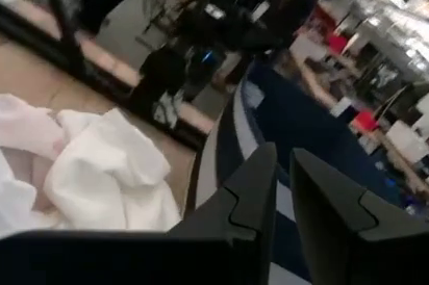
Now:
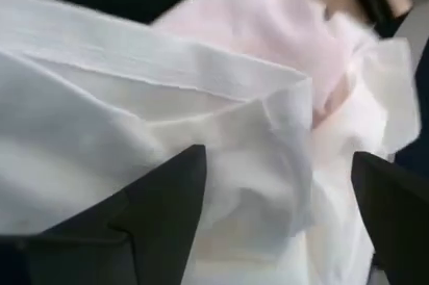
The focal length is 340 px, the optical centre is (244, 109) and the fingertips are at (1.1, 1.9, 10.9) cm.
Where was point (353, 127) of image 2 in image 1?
[78, 155]
